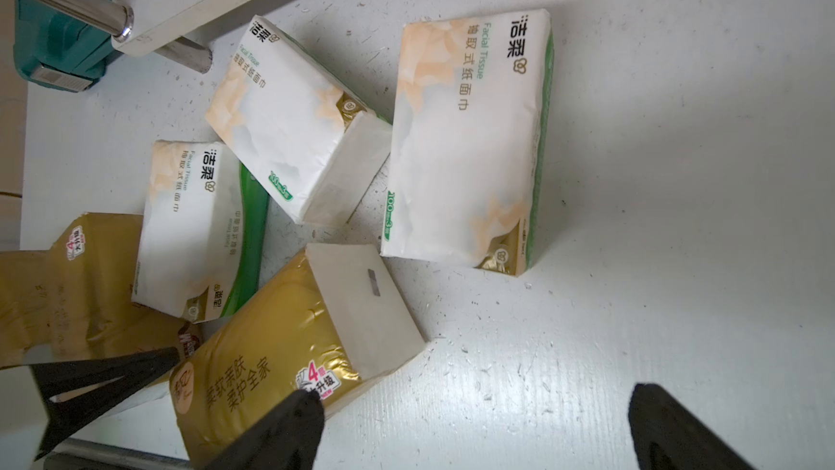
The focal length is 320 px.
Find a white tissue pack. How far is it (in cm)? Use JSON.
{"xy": [476, 65], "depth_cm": 18.4}
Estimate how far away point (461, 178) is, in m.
0.18
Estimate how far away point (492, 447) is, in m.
0.22
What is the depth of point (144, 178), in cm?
37.1
